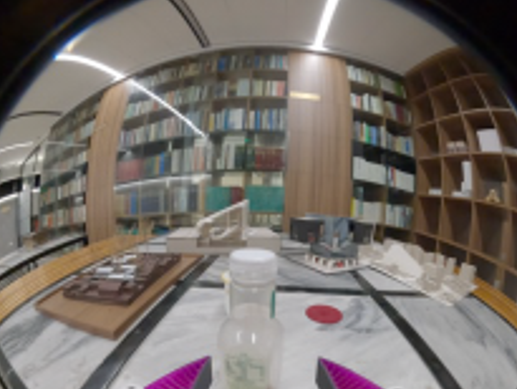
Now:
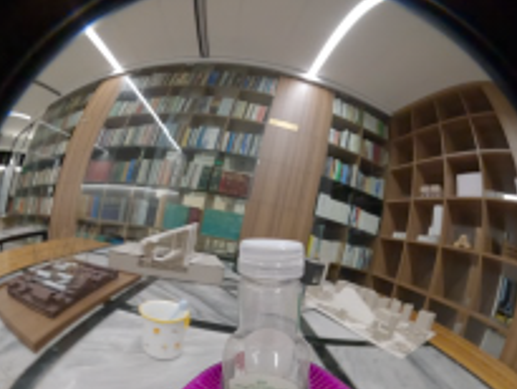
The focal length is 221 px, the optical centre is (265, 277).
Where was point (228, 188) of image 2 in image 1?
[264, 163]
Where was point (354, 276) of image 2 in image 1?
[398, 234]
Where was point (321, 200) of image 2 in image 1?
[356, 164]
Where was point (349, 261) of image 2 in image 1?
[392, 220]
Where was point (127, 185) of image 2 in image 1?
[161, 177]
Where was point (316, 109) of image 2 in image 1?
[332, 77]
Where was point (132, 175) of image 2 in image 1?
[165, 167]
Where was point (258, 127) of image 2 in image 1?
[281, 102]
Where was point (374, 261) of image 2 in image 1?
[415, 218]
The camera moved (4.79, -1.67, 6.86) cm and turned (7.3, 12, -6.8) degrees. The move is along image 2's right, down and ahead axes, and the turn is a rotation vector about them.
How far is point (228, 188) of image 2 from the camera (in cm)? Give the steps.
Match in image 1: (264, 163)
Lens distortion: too large to triangulate
Estimated depth ≈ 223.9 cm
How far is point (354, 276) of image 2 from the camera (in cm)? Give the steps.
Match in image 1: (398, 234)
Lens distortion: too large to triangulate
Estimated depth ≈ 294.4 cm
